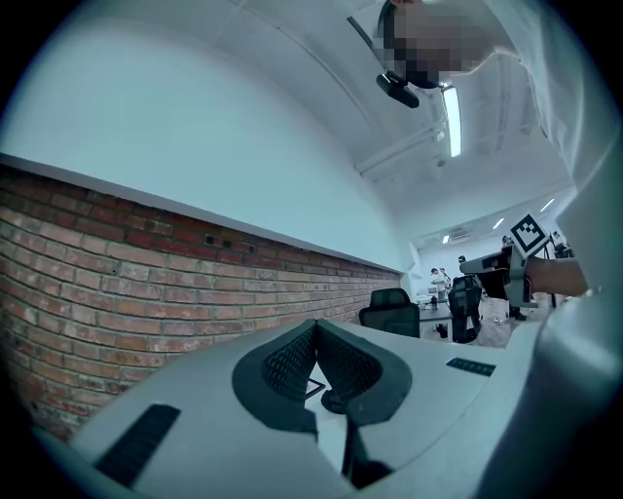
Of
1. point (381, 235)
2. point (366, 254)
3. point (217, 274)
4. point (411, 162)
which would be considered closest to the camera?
point (217, 274)

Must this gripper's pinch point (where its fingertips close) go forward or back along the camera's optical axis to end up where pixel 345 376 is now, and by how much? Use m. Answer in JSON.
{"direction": "back", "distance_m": 0.037}

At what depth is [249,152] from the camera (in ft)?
2.01

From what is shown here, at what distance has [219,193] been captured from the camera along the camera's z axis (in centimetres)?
47.1

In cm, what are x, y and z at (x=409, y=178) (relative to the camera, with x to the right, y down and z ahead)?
(198.6, -144.7, 255.1)

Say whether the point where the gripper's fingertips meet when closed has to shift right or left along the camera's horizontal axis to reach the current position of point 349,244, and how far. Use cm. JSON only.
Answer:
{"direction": "right", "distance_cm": 28.0}

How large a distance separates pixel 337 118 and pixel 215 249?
80.21 inches

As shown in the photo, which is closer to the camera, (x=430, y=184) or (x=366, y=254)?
(x=366, y=254)

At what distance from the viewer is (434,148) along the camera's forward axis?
1.75 meters

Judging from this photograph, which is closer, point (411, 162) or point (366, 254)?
point (366, 254)

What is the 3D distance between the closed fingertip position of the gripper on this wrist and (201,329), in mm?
568

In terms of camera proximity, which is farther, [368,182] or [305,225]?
[368,182]

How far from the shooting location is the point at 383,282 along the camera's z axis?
1877 mm

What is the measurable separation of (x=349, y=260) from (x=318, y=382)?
1.00 metres

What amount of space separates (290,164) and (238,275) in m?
0.70

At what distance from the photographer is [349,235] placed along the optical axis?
1.16 meters

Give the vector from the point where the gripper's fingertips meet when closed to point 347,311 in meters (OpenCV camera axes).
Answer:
(0.259, 0.440, 0.980)

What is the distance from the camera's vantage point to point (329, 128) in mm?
1620

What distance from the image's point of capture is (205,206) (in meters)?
0.42

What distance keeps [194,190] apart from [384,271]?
2.28m

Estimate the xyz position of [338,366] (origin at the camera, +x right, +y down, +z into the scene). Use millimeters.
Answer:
(16, 76, 79)

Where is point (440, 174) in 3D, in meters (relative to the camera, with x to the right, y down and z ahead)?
(2.713, -1.576, 2.350)

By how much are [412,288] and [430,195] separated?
219.2cm

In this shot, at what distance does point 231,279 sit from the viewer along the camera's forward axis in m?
0.56

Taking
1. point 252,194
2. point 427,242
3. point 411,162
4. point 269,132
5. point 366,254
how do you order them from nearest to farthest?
point 252,194 < point 269,132 < point 366,254 < point 411,162 < point 427,242

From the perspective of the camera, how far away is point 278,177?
72.5cm

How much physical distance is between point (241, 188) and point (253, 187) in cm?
6.0
